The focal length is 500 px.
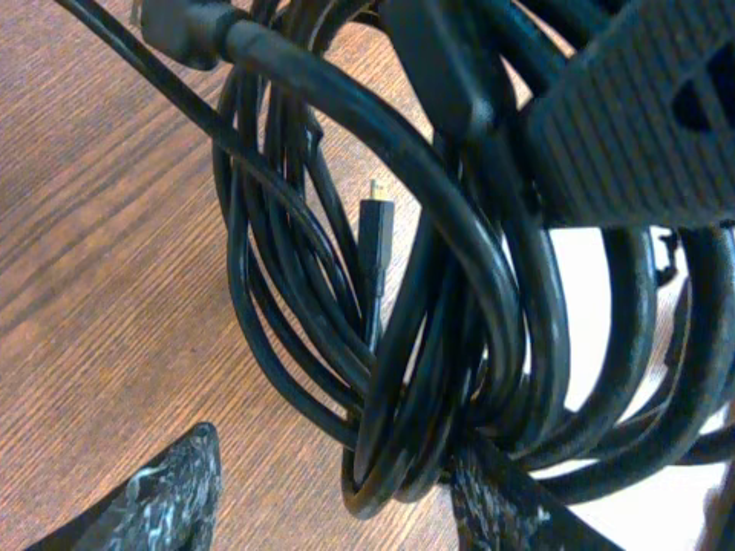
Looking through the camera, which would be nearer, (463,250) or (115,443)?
(463,250)

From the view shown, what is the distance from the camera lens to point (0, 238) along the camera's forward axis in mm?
189

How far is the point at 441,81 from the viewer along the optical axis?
7.3 centimetres

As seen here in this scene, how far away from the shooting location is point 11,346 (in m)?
0.18

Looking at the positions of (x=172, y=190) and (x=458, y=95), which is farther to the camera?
(x=172, y=190)

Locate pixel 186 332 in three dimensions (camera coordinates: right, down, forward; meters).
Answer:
(-0.076, 0.024, 0.204)

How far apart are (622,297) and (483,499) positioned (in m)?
0.04

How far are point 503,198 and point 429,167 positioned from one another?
0.039 feet

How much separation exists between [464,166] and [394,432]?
5.7 centimetres

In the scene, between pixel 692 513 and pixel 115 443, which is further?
pixel 692 513

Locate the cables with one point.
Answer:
(450,306)

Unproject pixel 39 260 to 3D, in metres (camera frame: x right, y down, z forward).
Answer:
(-0.131, -0.006, 0.192)

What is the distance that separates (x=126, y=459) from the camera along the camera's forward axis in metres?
0.19

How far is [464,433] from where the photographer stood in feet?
0.30

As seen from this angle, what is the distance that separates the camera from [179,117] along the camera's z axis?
0.22m

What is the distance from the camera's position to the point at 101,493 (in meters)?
0.18

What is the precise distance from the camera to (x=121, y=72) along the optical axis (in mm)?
218

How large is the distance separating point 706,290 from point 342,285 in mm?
88
